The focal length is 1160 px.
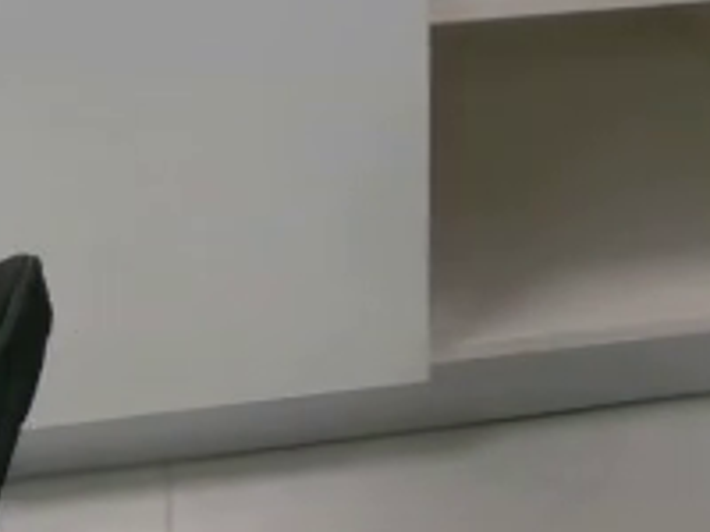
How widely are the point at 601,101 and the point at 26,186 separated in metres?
0.57

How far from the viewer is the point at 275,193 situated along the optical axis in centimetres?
76.0

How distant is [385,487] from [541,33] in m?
0.50

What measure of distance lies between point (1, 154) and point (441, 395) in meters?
0.40

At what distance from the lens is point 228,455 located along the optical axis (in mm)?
942

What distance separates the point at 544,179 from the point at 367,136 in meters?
0.31

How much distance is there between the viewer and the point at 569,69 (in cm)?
112.7

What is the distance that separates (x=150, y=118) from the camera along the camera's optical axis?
71.8 centimetres

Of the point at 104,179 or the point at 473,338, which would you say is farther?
the point at 473,338

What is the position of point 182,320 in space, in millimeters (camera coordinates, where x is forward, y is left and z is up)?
(811, 117, -39)

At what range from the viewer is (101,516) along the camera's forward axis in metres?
0.90

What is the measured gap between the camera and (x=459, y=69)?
1.13 m

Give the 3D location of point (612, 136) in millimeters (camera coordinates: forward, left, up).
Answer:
(1052, -235, 115)

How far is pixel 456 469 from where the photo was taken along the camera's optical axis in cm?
91.8

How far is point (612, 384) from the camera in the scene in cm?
95.9

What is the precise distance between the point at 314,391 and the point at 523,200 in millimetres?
268

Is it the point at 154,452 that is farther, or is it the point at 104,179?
the point at 154,452

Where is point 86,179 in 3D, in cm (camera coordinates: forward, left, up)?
(73.6, 16.4, 5.2)

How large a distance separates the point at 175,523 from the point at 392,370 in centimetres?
20.8

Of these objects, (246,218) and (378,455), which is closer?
(246,218)

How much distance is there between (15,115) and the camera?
0.70 meters
